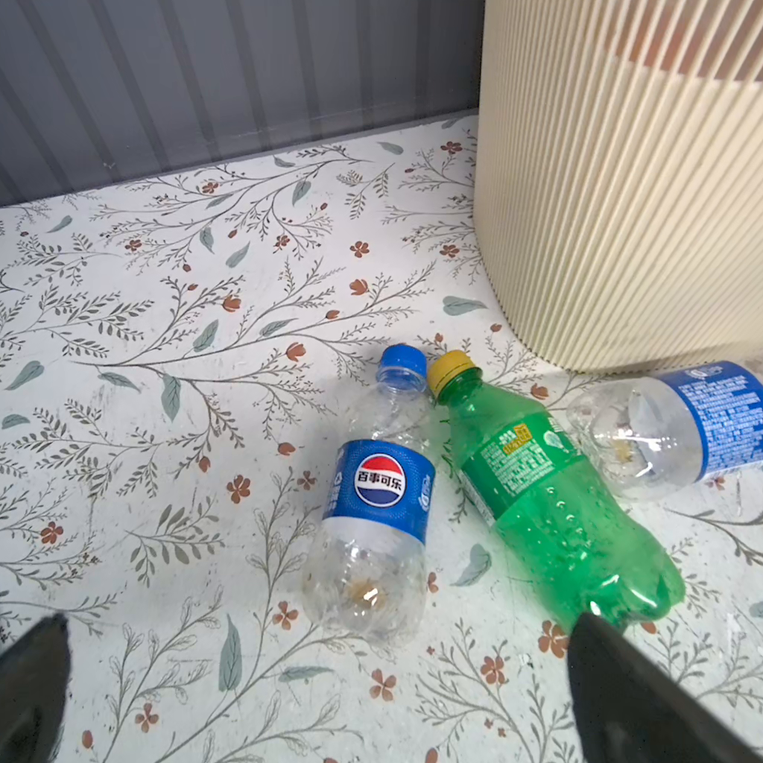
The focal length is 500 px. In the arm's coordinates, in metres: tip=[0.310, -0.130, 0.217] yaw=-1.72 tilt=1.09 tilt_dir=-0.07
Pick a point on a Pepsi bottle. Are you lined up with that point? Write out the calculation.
Pepsi bottle: at (373, 507)
Spot straight below the gripper: (367, 709)
Offset right in the image ≈ 0.011 m
Offset up in the image ≈ 0.076 m
Image right, in the arm's axes = (cos(yaw), sin(yaw)) = (cos(-1.72), sin(-1.72)) = (-0.149, -0.989)
Image up, in the arm's axes = (-sin(yaw), cos(yaw)) = (0.989, -0.149)
Move = offset right × image right + offset up × image up = 0.011 × (-0.149, -0.989) + 0.076 × (0.989, -0.149) = (0.074, -0.022) m
New position = tip + move = (0.310, -0.130) + (0.074, -0.022) = (0.384, -0.152) m
Distance to move = √(0.074² + (-0.022)²) = 0.077 m
Lined up (within 0.02 m)? 0.077 ≥ 0.02, so no
